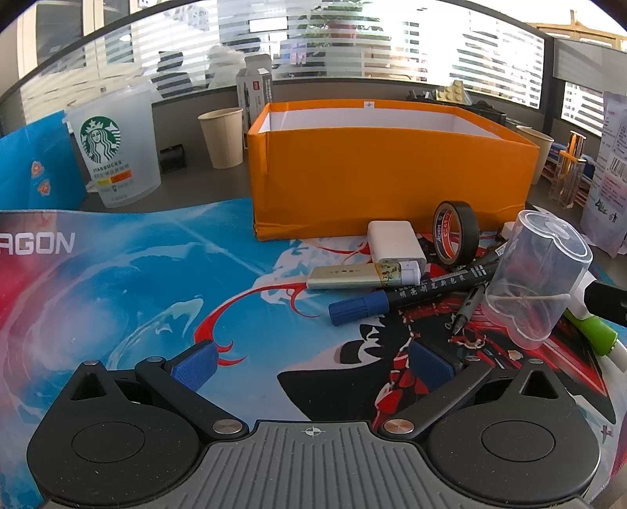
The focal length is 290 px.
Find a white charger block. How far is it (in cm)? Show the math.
Pixel: (392, 241)
Edges: (369, 246), (421, 247)
Size in pixels = √((421 - 369)² + (247 - 246)²) = 52 px
Physical size ≈ 4.2 cm
Distance from the camera = focal length · physical size / size in pixels = 290 · 4.2 / 52 = 23.4 cm
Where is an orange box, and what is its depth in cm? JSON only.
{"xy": [336, 165], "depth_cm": 22.7}
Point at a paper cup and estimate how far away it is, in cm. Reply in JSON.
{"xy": [220, 126], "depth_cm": 39.8}
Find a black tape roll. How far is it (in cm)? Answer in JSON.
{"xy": [449, 211], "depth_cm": 22.0}
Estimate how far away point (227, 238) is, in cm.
28.1
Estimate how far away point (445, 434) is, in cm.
5.3
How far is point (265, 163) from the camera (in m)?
0.225
